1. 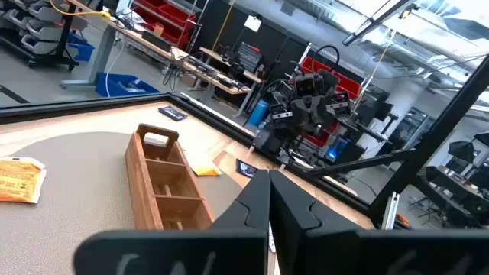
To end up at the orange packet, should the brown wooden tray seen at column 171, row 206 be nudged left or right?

Left

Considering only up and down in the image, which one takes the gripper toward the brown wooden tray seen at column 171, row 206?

Down

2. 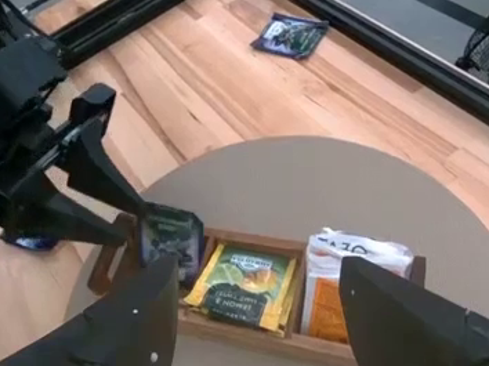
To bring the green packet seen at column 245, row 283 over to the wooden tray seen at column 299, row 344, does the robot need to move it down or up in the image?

Down

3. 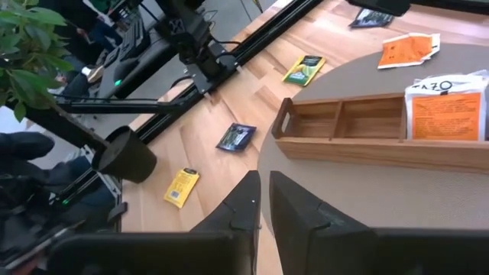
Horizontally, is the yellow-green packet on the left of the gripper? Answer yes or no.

No

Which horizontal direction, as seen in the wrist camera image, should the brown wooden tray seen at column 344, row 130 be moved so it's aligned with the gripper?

Left

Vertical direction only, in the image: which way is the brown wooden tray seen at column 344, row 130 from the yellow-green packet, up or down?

Down

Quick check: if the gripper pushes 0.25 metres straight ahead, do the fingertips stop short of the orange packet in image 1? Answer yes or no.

No

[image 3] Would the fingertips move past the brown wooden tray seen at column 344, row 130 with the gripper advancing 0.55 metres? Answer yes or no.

Yes

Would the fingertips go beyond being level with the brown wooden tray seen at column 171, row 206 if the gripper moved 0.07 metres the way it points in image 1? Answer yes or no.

No

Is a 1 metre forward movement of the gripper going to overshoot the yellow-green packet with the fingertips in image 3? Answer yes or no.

Yes

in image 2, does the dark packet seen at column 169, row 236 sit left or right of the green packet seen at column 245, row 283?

Left

